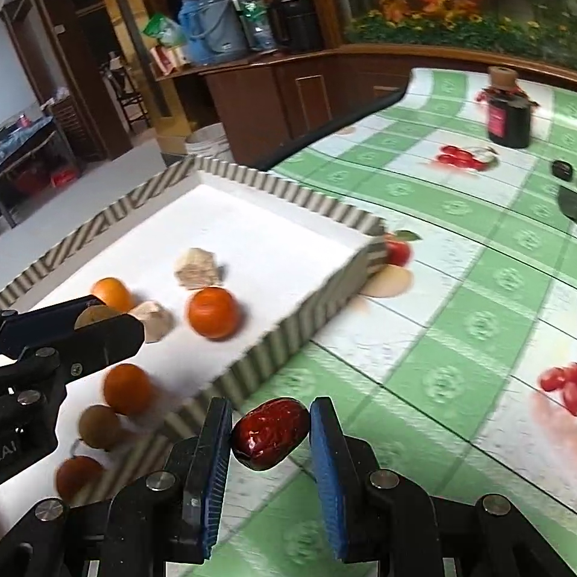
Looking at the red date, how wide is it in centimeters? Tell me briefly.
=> Somewhere near 1.9 centimeters.
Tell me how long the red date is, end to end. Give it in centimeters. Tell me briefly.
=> My estimate is 2.8 centimeters.
